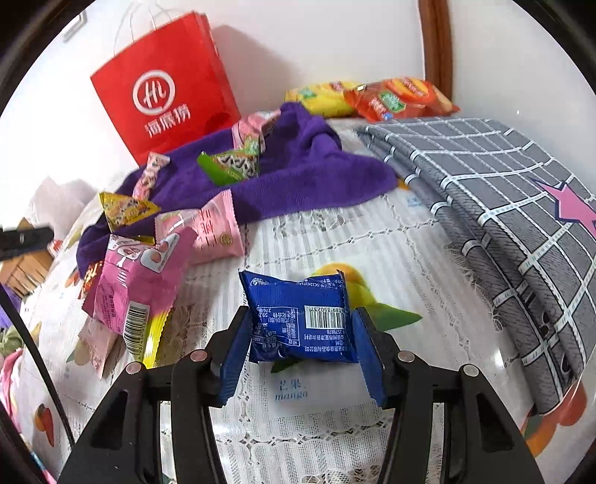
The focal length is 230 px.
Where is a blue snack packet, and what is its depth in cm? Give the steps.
Pixel: (305, 318)
Opposite edges: (298, 282), (298, 358)
Apparent span = 358 − 282 = 76 px
Actual span ≈ 3.7 cm
Distance from the camera = focal length × actual span / apparent span = 230 × 3.7 / 76 = 11.2 cm
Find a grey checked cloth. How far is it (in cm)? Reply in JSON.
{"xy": [497, 216], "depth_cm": 11.0}
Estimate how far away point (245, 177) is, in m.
0.195
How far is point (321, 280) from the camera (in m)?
0.121
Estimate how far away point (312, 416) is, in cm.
9.1
